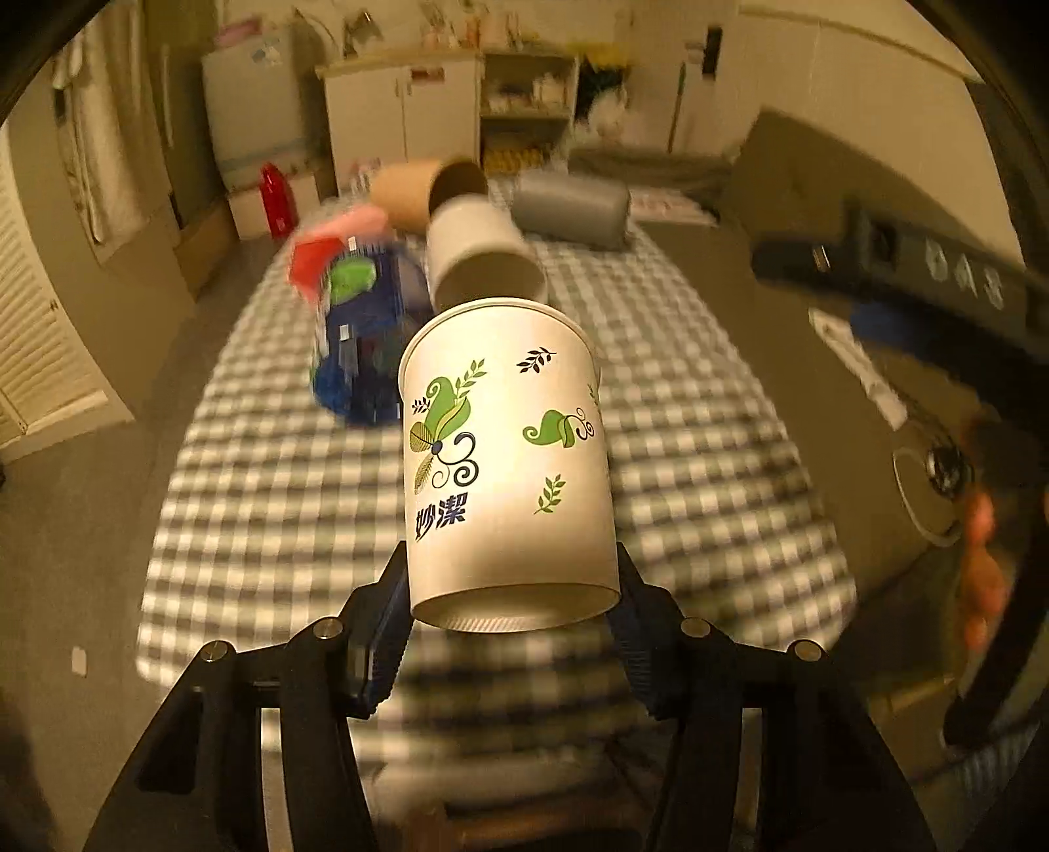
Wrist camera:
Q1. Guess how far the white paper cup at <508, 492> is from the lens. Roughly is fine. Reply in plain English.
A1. The depth at the white paper cup at <508, 492> is 9 centimetres.

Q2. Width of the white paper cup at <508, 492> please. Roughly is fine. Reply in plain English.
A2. The white paper cup at <508, 492> is approximately 5 centimetres in width.

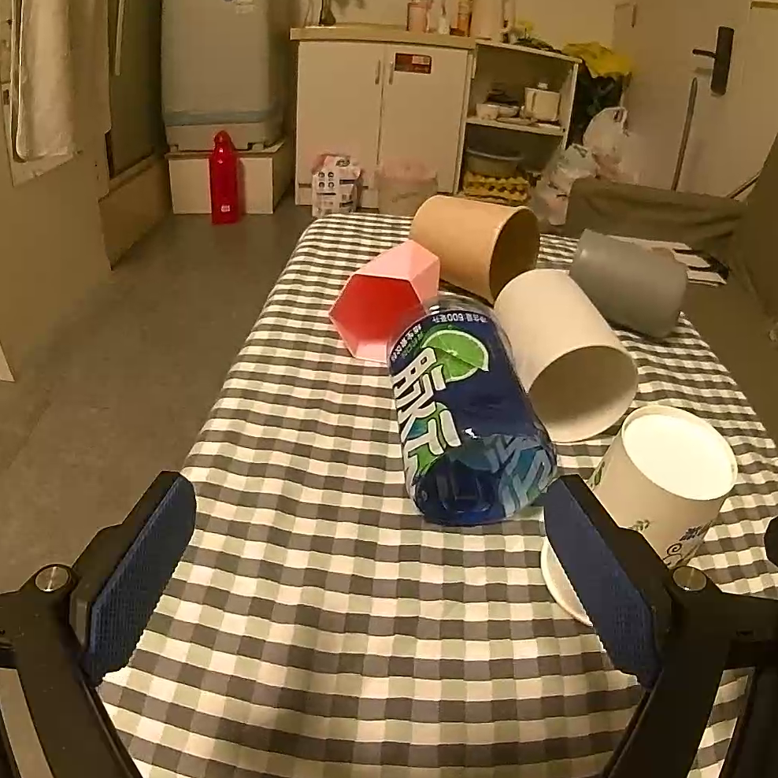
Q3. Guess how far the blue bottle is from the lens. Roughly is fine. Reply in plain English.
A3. The depth at the blue bottle is 19 centimetres.

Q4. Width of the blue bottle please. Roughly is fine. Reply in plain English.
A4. The blue bottle is approximately 6 centimetres in width.

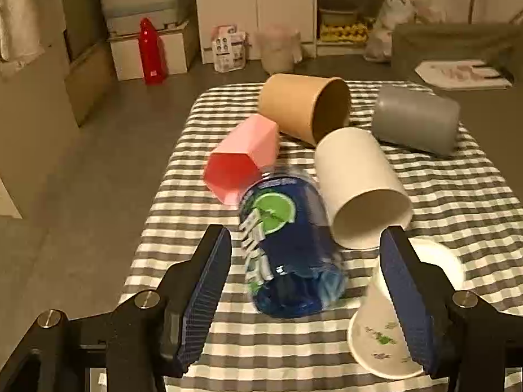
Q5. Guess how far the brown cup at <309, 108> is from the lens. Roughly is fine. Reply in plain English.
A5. The depth at the brown cup at <309, 108> is 38 centimetres.

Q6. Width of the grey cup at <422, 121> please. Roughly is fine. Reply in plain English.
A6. The grey cup at <422, 121> is approximately 7 centimetres in width.

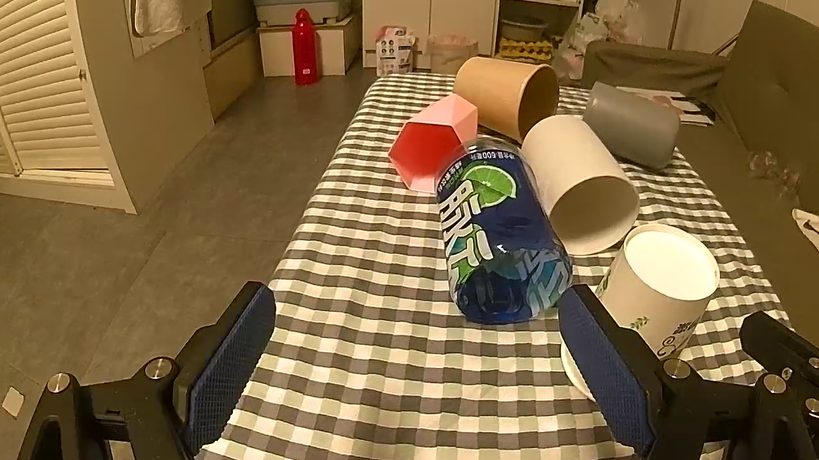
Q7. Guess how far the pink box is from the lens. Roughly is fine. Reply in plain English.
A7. The depth at the pink box is 30 centimetres.

